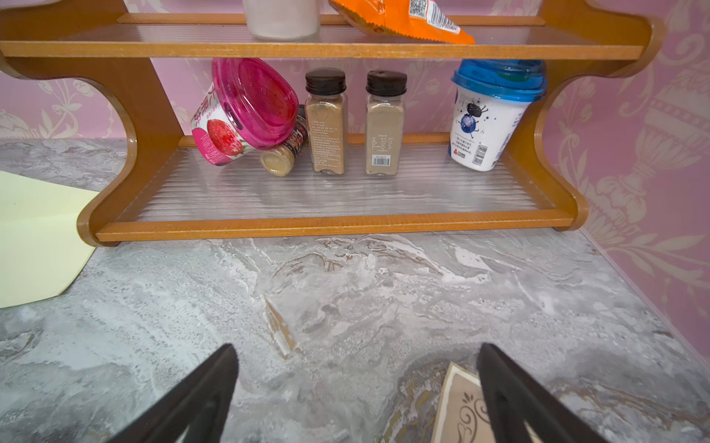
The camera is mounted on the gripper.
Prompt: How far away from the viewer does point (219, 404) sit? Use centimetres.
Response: Approximately 8 cm.

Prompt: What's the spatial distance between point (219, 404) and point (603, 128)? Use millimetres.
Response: They're about 459 mm apart.

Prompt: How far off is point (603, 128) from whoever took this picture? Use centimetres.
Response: Close to 31 cm.

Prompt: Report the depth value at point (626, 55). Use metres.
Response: Close to 0.19 m.

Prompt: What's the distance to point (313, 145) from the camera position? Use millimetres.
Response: I'd estimate 291 mm.

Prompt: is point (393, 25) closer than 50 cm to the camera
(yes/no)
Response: Yes

